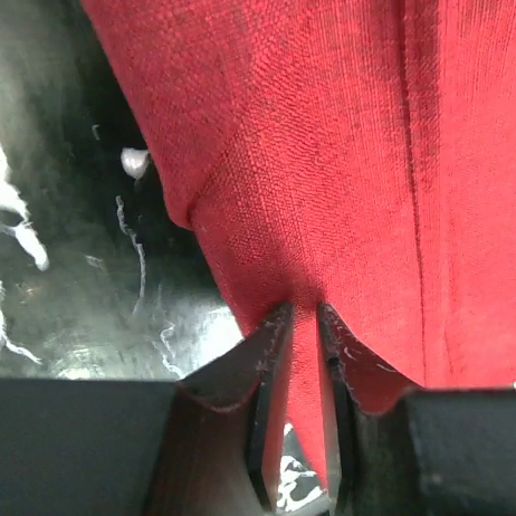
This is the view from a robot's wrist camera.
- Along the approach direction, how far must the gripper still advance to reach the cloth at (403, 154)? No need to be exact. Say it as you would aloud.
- twenty-eight millimetres
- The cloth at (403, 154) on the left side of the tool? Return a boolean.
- false
